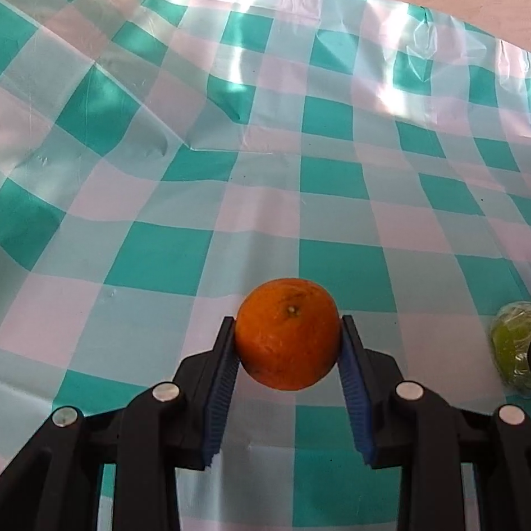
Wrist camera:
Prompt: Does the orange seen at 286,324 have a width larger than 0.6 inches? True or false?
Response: true

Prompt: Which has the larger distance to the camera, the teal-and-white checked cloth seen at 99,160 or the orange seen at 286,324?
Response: teal-and-white checked cloth

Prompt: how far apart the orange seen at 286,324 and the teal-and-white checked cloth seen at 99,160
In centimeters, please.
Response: 21.7

